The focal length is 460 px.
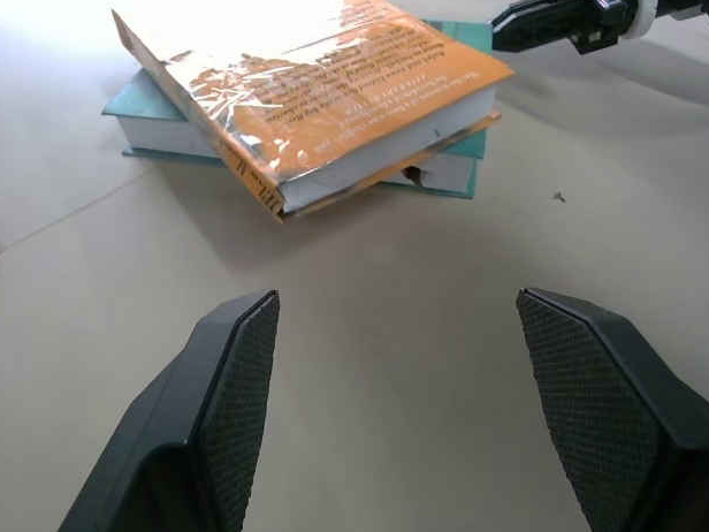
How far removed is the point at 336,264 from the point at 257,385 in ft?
0.535

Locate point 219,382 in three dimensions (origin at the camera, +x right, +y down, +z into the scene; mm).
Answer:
(-20, 17, 66)

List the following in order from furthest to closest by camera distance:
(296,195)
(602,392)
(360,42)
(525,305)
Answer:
1. (360,42)
2. (296,195)
3. (525,305)
4. (602,392)

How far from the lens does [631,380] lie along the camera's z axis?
0.212 feet

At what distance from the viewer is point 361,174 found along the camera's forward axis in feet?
0.777

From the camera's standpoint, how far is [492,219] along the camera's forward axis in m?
0.264

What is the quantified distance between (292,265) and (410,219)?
0.241 ft

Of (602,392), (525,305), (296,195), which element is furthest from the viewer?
(296,195)

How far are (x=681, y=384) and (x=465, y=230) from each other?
19.9cm

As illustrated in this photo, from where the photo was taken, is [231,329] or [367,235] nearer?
[231,329]

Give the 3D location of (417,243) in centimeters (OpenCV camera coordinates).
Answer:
(3.5, -1.2, 25.3)

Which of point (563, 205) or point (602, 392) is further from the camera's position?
point (563, 205)

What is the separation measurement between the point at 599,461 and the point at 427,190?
223 millimetres

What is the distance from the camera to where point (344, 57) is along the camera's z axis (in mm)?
274

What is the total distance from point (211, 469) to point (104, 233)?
0.815 ft

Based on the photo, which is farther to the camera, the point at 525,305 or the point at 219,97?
the point at 219,97

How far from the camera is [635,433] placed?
62mm

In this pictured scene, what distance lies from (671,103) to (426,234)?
9.00 inches

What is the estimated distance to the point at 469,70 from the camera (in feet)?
0.858

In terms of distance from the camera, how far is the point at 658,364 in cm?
6.7

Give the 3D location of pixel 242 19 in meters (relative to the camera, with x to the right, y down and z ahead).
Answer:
(-0.078, -0.171, 0.312)

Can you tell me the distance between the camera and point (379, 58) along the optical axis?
0.272 m

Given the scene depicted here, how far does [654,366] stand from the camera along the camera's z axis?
6.6 cm
